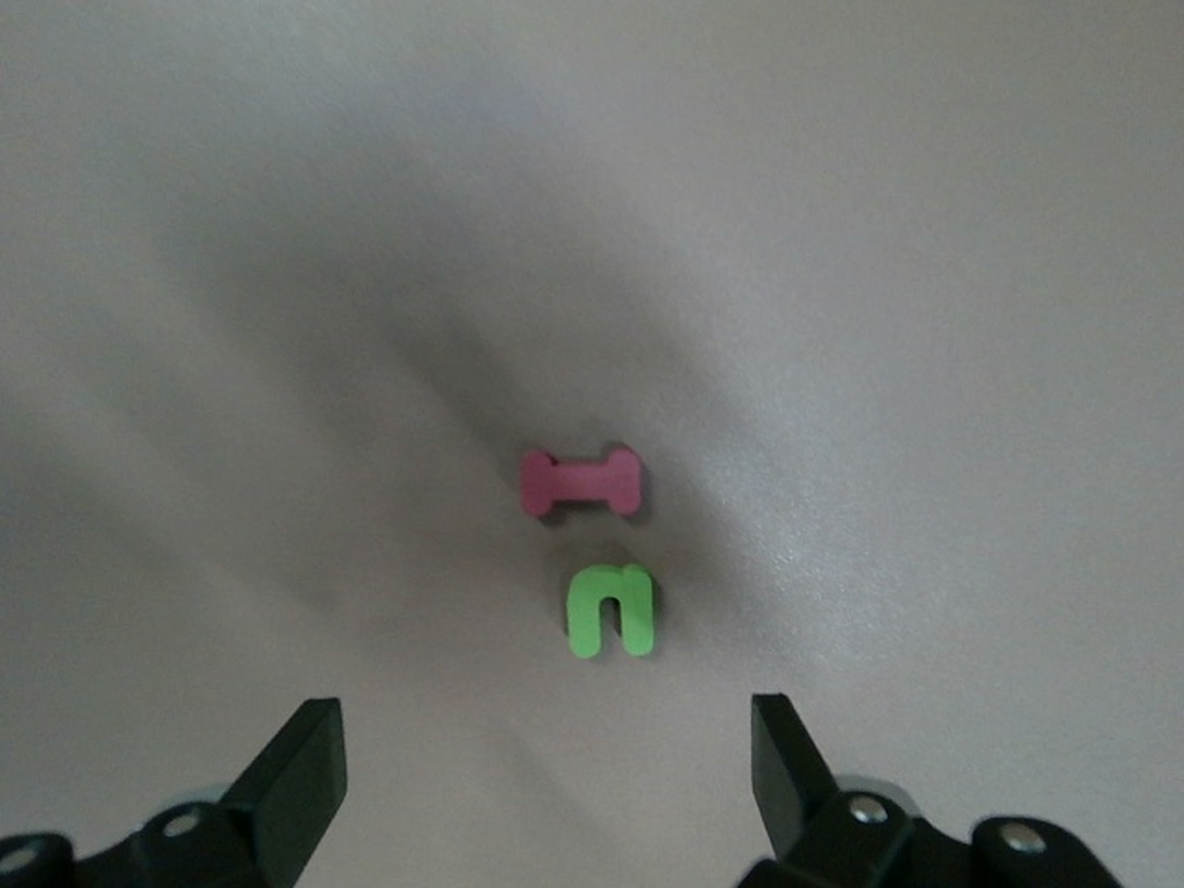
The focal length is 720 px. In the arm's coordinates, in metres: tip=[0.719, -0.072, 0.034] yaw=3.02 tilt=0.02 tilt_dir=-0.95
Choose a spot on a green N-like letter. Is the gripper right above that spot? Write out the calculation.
Green N-like letter: pixel (626, 583)
Spot straight below the gripper: (558, 644)
Gap right in the picture ≈ 0.019 m
Gap up in the picture ≈ 0.019 m
Picture right, in the arm's axes = (cos(yaw), sin(yaw)) = (cos(3.02), sin(3.02)) = (-0.993, 0.121)
Picture up, in the arm's axes = (-sin(yaw), cos(yaw)) = (-0.121, -0.993)
Move = gap right × picture right + gap up × picture up = 0.019 × (-0.993, 0.121) + 0.019 × (-0.121, -0.993) = (-0.021, -0.017) m
Goal = tip + move = (0.719, -0.072) + (-0.021, -0.017) = (0.698, -0.089) m
Distance to move = √((-0.021)² + (-0.017)²) = 0.027 m
Lined up (within 0.02 m)? 0.027 ≥ 0.02, so no
